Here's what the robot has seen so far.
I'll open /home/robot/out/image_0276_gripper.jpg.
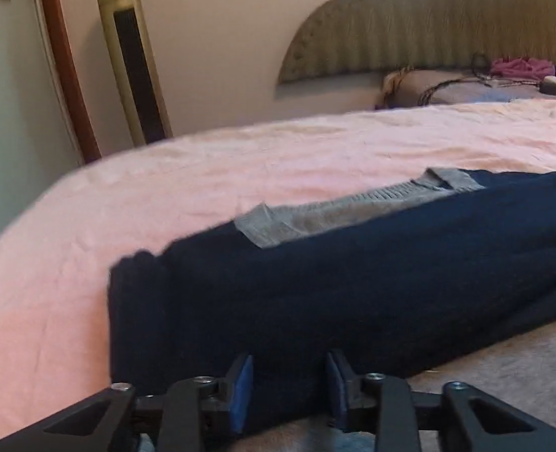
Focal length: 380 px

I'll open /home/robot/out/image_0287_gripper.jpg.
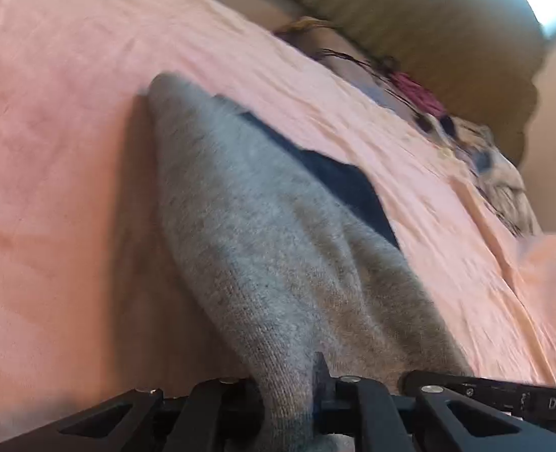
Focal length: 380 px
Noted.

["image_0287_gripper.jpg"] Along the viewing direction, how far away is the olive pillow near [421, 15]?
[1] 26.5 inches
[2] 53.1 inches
[2] 53.1 inches
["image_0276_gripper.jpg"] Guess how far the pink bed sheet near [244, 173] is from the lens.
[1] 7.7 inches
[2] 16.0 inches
[2] 16.0 inches
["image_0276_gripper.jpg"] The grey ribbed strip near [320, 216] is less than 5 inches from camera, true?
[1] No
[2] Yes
[1] No
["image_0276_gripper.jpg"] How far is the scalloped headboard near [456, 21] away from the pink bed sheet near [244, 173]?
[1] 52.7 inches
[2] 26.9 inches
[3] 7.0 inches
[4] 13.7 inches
[1] 52.7 inches
